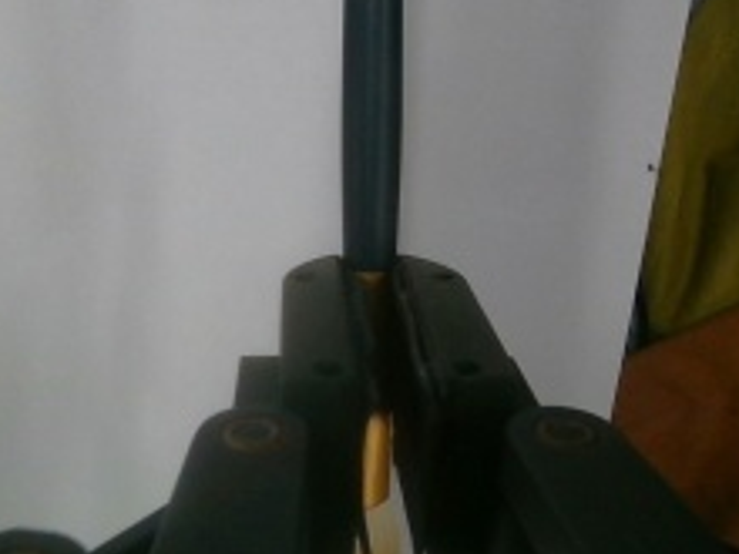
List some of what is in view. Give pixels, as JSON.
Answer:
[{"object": "thin dark stick", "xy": [371, 55]}]

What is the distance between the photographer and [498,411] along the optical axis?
0.076 metres

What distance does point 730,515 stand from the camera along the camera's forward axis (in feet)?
0.906

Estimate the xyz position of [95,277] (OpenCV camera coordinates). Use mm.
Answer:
(-66, 0, 169)

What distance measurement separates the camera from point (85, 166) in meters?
0.169

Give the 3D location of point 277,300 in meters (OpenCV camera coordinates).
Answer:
(-0.023, 0.006, 0.179)

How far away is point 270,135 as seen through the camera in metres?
0.178

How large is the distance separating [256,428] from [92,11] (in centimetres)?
13.7

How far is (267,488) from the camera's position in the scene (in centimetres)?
6.2

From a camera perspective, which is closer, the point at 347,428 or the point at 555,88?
the point at 347,428

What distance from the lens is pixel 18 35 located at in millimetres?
165

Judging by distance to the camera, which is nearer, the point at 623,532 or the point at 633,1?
the point at 623,532

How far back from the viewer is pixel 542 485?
0.065 meters

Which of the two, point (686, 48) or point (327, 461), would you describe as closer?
point (327, 461)

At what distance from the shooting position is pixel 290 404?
0.253ft

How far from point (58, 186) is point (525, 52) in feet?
0.399

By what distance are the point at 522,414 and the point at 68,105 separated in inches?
5.44

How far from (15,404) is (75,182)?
0.055m
